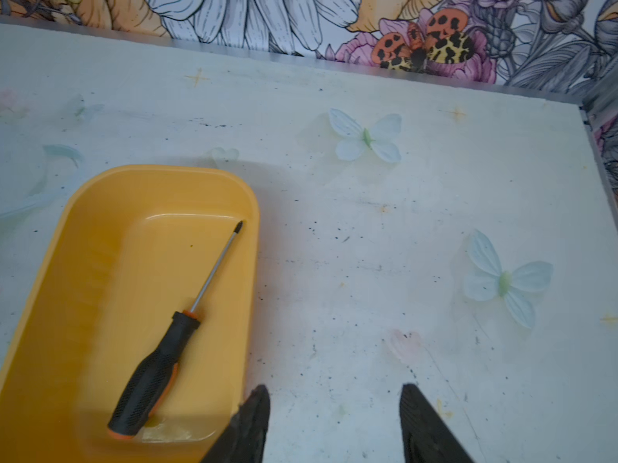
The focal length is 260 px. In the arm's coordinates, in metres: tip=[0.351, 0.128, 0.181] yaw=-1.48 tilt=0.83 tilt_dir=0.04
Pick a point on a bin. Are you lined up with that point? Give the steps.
Bin: pixel (69, 284)
Where the gripper would land if lowered vertically: (322, 368)
Gap right in the picture ≈ -0.215 m
Gap up in the picture ≈ 0.064 m
Picture right, in the arm's axes = (cos(yaw), sin(yaw)) = (cos(-1.48), sin(-1.48)) = (0.091, -0.996)
Picture up, in the arm's axes = (-sin(yaw), cos(yaw)) = (0.996, 0.091)
Move = gap right × picture right + gap up × picture up = -0.215 × (0.091, -0.996) + 0.064 × (0.996, 0.091) = (0.044, 0.220) m
New position = tip + move = (0.351, 0.128) + (0.044, 0.220) = (0.395, 0.348) m
Distance to move = √(0.044² + 0.220²) = 0.224 m
Lined up (within 0.02 m)? 0.224 ≥ 0.02, so no
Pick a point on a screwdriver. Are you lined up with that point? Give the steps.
Screwdriver: pixel (161, 357)
Where the gripper would land if lowered vertically: (322, 368)
Gap right in the picture ≈ -0.139 m
Gap up in the picture ≈ 0.011 m
Picture right, in the arm's axes = (cos(yaw), sin(yaw)) = (cos(-1.48), sin(-1.48)) = (0.091, -0.996)
Picture up, in the arm's axes = (-sin(yaw), cos(yaw)) = (0.996, 0.091)
Move = gap right × picture right + gap up × picture up = -0.139 × (0.091, -0.996) + 0.011 × (0.996, 0.091) = (-0.002, 0.139) m
New position = tip + move = (0.351, 0.128) + (-0.002, 0.139) = (0.349, 0.267) m
Distance to move = √((-0.002)² + 0.139²) = 0.139 m
Lined up (within 0.02 m)? 0.139 ≥ 0.02, so no
